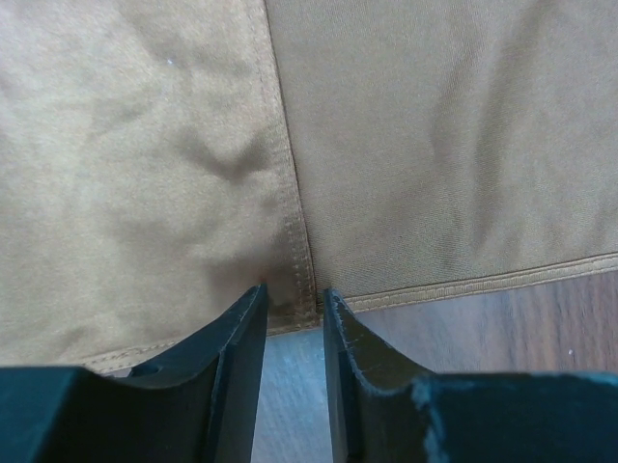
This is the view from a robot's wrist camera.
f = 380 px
Q1. Length of the straight line joining the surface at [507, 243] and the surface at [225, 434]? A rough figure will do.
A1. 12 cm

Q2. The surface at [57, 187] — depth? A rough figure will do.
A2. 15 cm

Q3. Could you estimate how far the surface at [225, 434] is from the camera? A rough figure will do.
A3. 7 cm

Q4. Depth to the surface at [70, 79], please. A rough figure will do.
A4. 14 cm

Q5. For this image, is the surface at [348, 56] less than 30 cm away from the camera? Answer yes or no.
A5. yes

Q6. What is the direct line distance between the surface at [70, 79] and the surface at [348, 56]? A rough figure will do.
A6. 10 cm

Q7. Depth of the surface at [24, 162] from the viewer? A rough figure will do.
A7. 14 cm

Q8. So how far away from us is the surface at [40, 207] in this picture? A rough figure will do.
A8. 15 cm

